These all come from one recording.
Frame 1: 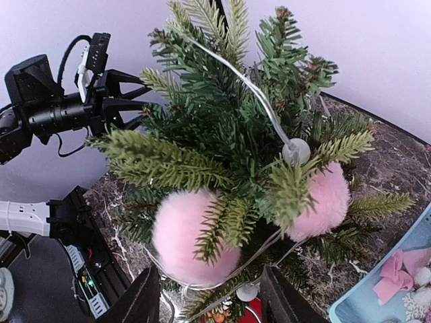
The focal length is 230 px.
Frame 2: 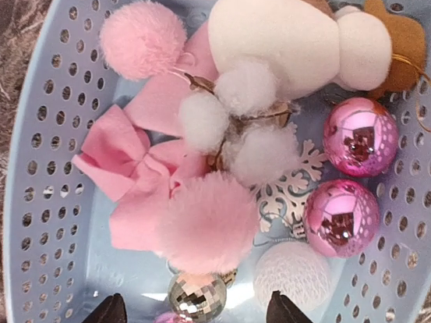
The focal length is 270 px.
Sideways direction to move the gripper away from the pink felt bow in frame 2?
right

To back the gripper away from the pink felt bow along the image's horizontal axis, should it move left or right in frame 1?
left

